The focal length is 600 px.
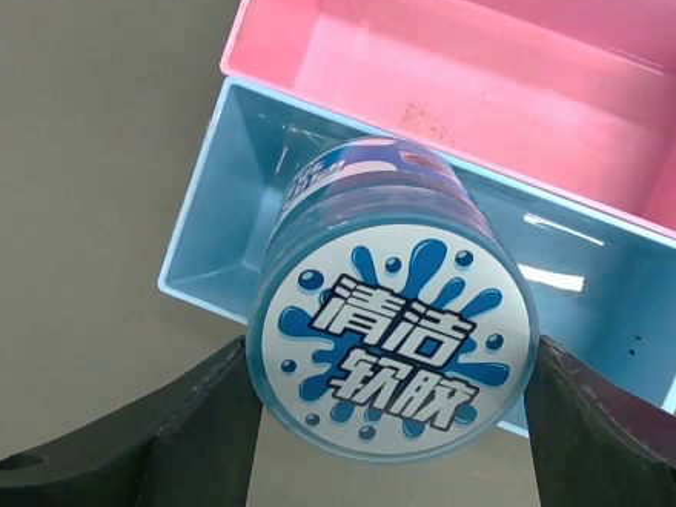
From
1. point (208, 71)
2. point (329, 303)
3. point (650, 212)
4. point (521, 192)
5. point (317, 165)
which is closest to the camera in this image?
point (329, 303)

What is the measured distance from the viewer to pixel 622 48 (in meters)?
0.232

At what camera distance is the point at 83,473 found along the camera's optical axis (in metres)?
0.070

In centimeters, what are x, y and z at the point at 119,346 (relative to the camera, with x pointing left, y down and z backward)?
(10.1, 4.3, -28.6)

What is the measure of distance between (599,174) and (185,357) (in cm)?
20.0

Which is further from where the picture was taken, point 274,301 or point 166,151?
point 166,151

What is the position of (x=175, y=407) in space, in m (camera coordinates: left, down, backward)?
(0.026, 0.025, -0.099)

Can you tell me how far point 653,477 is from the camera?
0.224ft

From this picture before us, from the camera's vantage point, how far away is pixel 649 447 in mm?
76

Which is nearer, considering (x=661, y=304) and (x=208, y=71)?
(x=661, y=304)

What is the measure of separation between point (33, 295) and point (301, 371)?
21.6 centimetres

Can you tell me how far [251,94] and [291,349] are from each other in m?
0.106

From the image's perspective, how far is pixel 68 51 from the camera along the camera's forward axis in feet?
0.946

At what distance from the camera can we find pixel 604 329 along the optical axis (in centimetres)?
24.3

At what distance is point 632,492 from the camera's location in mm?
75

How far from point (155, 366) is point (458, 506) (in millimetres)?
152

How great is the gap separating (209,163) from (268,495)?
15.7 centimetres

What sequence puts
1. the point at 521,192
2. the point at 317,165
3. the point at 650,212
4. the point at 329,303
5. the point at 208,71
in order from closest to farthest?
the point at 329,303
the point at 317,165
the point at 521,192
the point at 650,212
the point at 208,71

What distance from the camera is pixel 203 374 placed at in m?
0.117

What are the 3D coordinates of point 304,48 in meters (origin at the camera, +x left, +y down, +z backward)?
(0.014, -0.087, -0.259)

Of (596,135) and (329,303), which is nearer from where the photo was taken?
(329,303)

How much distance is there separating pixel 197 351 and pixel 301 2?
157 millimetres

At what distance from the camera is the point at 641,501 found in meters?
0.072
